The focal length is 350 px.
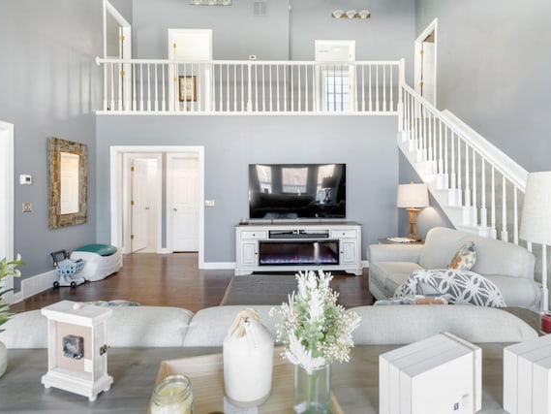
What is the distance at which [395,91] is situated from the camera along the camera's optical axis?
6.86m

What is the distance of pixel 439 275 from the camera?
201 centimetres

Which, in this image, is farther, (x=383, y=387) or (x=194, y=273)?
(x=194, y=273)

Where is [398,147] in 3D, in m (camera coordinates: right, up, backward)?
(2.06, 0.99, -5.74)

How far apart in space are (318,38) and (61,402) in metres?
7.38

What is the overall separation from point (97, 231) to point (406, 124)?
17.6 feet

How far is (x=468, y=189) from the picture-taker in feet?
12.5

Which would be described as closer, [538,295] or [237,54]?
[538,295]

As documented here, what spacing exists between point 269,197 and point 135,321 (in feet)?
14.9

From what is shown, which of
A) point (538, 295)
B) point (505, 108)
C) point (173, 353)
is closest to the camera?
point (173, 353)

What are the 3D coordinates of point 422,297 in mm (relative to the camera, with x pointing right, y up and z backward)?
(758, -463, -1758)

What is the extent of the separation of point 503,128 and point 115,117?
570 centimetres

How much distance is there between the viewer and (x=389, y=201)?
5.87 metres

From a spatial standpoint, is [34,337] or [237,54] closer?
[34,337]

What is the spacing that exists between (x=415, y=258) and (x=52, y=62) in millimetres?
5219

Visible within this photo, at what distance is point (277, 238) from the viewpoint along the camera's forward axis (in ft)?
17.6

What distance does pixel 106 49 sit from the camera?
6.04 meters

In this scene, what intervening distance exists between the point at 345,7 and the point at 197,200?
5083 millimetres

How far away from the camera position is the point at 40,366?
3.56ft

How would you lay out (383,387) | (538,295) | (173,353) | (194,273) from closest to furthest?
(383,387) < (173,353) < (538,295) < (194,273)

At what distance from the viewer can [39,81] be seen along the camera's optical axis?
439cm

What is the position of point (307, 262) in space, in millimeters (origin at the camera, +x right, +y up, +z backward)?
(506, -866, -5425)

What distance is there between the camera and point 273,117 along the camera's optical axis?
5781 millimetres
